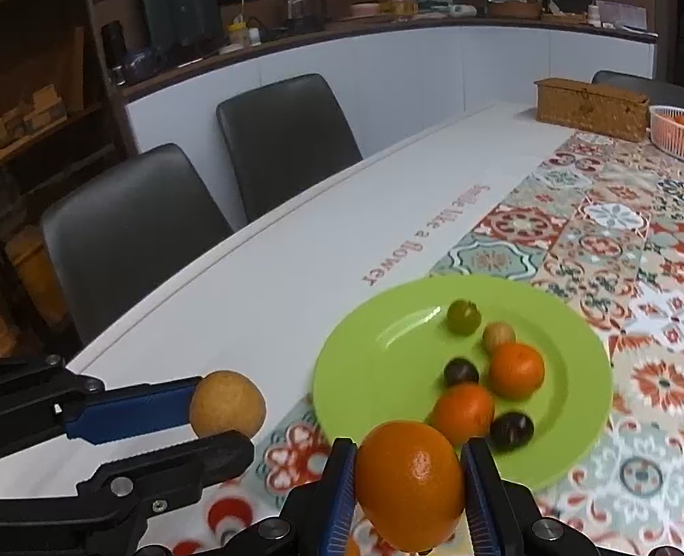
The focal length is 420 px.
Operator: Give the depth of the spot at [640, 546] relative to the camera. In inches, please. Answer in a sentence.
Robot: It's 6.3 in away.
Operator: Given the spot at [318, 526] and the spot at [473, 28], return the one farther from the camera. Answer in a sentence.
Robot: The spot at [473, 28] is deeper.
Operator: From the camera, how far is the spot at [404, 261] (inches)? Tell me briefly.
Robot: Close to 17.6 in.
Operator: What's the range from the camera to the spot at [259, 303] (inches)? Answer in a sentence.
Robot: That's 17.2 in.
